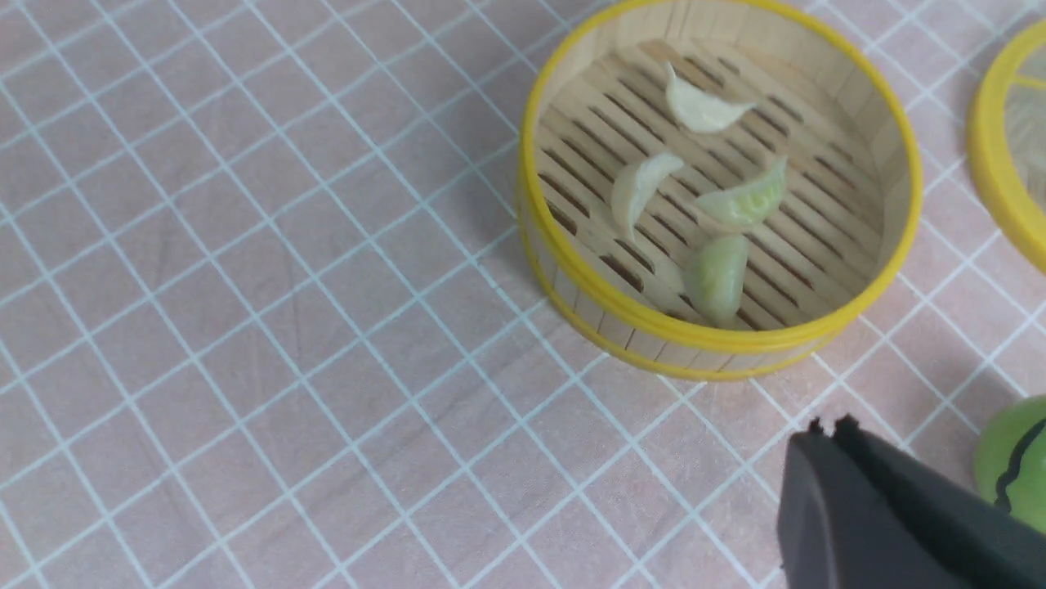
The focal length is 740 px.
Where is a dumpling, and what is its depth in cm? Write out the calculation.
Position in the image: (641, 177)
Opposite edges: (617, 174), (651, 197)
Span in the image = √((651 − 617)² + (197 − 174)²) = 41 px
True span ≈ 2.4 cm
Distance = focal length × true span / span in the image = 740 × 2.4 / 41 = 43.3 cm
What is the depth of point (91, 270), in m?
0.44
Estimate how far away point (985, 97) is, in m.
0.49
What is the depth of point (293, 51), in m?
0.51
